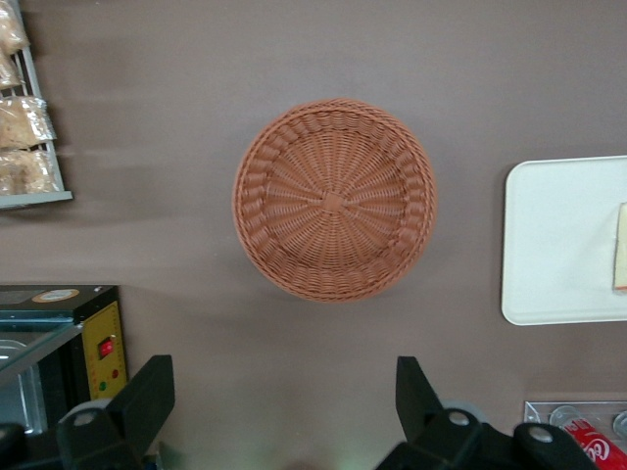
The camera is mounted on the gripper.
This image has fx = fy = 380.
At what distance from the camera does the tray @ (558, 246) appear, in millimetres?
602
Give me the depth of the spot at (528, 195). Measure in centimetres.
58.9
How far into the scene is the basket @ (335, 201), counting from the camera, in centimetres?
58.7
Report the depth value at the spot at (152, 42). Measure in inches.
22.3
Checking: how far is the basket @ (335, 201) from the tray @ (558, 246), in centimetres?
36.5
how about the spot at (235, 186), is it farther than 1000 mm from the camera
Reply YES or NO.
NO
